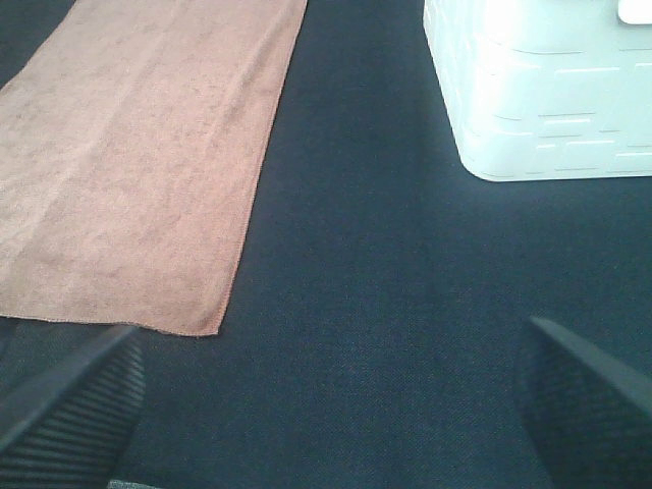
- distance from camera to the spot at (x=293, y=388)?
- About 11.2 inches
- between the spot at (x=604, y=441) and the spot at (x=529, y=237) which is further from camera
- The spot at (x=529, y=237)
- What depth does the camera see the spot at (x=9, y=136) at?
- About 15.6 inches
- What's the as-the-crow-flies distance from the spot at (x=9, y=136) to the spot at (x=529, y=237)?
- About 15.4 inches
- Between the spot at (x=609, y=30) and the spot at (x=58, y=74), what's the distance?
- About 16.4 inches
